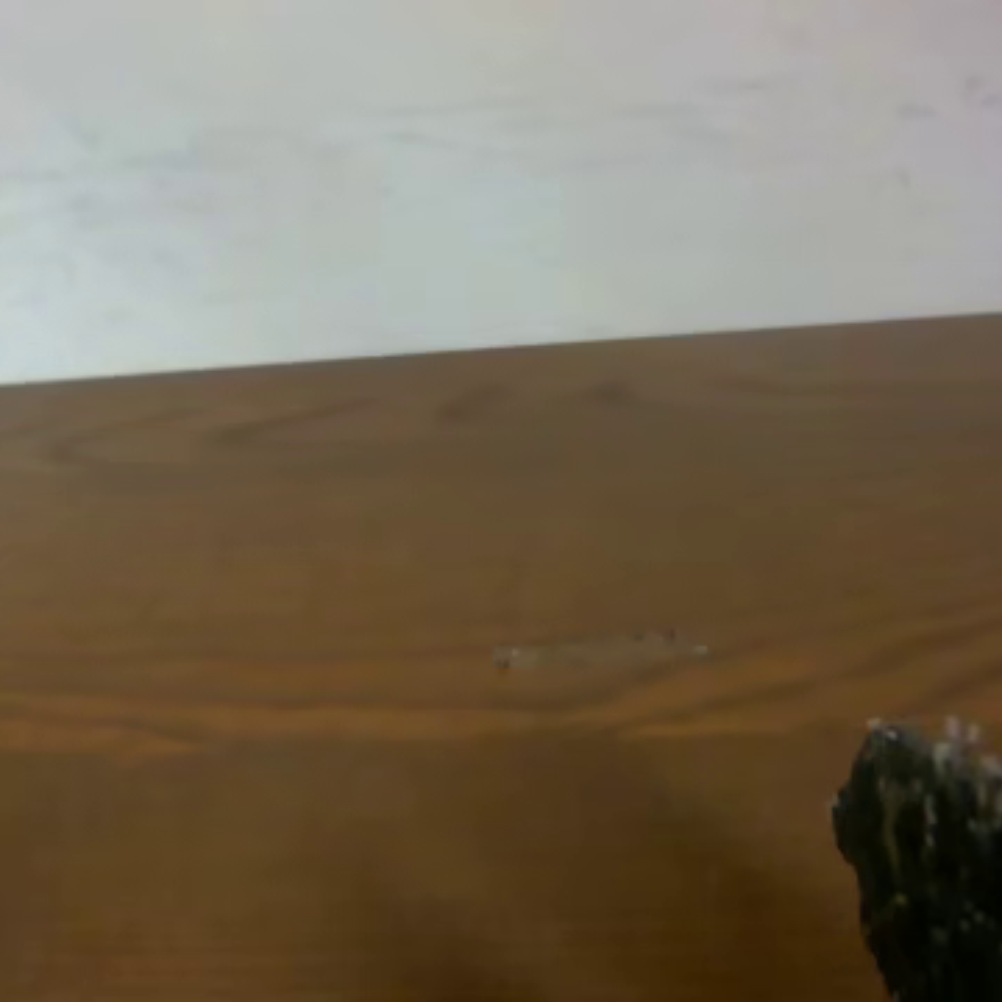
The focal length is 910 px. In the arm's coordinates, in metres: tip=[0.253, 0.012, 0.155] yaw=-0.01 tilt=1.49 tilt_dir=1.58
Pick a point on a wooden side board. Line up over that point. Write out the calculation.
Wooden side board: at (179, 588)
Going straight down, the gripper lands: below the image
Offset right in the image ≈ -0.112 m
Offset up in the image ≈ 0.275 m
Image right, in the arm's axes = (cos(yaw), sin(yaw)) = (cos(-0.01), sin(-0.01)) = (1.000, -0.010)
Image up, in the arm's axes = (-sin(yaw), cos(yaw)) = (0.010, 1.000)
Move = offset right × image right + offset up × image up = -0.112 × (1.000, -0.010) + 0.275 × (0.010, 1.000) = (-0.109, 0.276) m
Target = tip + move = (0.253, 0.012) + (-0.109, 0.276) = (0.144, 0.288) m
Length of the move = √((-0.109)² + 0.276²) = 0.297 m
Lined up before moving (within 0.02 m)? 0.297 ≥ 0.02, so no
